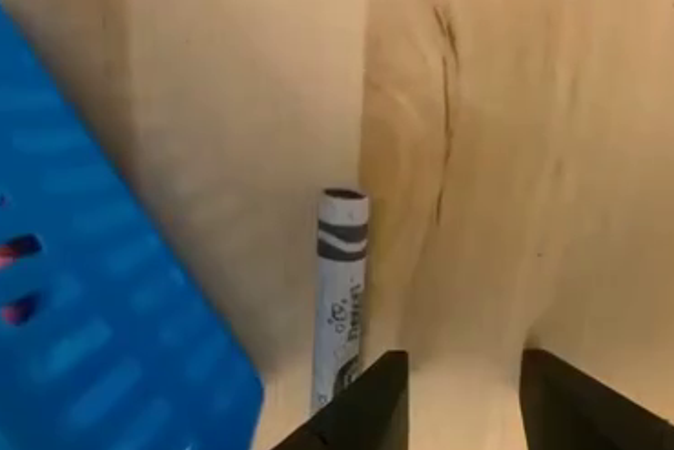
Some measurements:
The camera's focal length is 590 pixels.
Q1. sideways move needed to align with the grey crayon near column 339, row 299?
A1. Something like 0.024 m left.

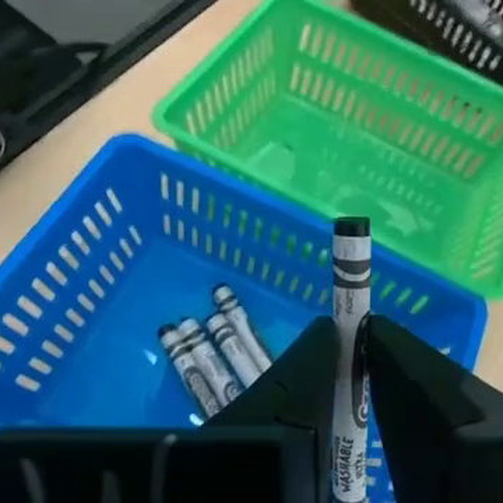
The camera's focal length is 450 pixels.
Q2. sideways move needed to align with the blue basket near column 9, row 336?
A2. Something like 0.111 m left.

